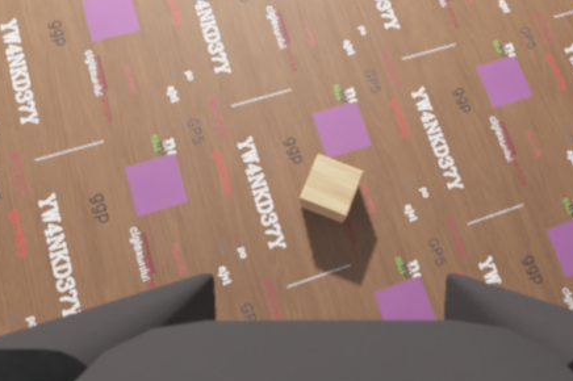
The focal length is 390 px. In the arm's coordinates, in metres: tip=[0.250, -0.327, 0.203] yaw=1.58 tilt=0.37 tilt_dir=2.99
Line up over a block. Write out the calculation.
Block: at (330, 188)
Going straight down, the gripper lands at: (312, 279)
Gap right in the image ≈ 0.015 m
Gap up in the image ≈ 0.085 m
Image right, in the arm's axes = (cos(yaw), sin(yaw)) = (cos(1.58), sin(1.58)) = (-0.009, 1.000)
Image up, in the arm's axes = (-sin(yaw), cos(yaw)) = (-1.000, -0.009)
Move = gap right · image right + gap up · image up = 0.015 · (-0.009, 1.000) + 0.085 · (-1.000, -0.009) = (-0.085, 0.014) m
Goal = tip + move = (0.250, -0.327) + (-0.085, 0.014) = (0.165, -0.313) m
Length of the move = √((-0.085)² + 0.014²) = 0.086 m
Lined up to begin with (within 0.02 m)? 0.086 ≥ 0.02, so no
